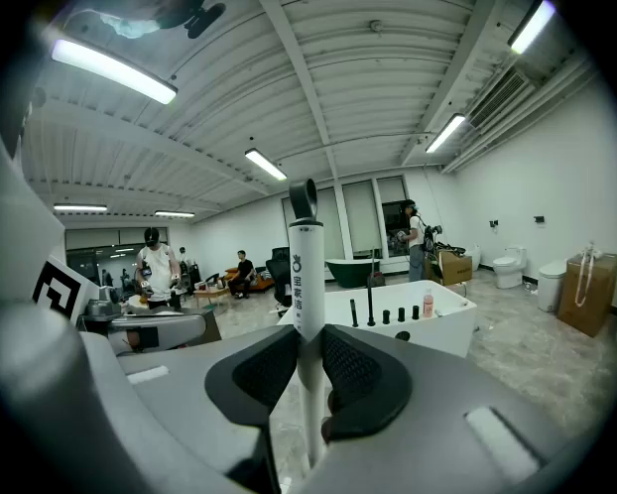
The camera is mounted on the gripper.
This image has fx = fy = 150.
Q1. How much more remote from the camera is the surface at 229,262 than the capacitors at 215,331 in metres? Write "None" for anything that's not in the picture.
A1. None

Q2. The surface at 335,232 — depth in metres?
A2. 3.81 m

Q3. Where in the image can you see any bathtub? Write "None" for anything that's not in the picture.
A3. 430,330

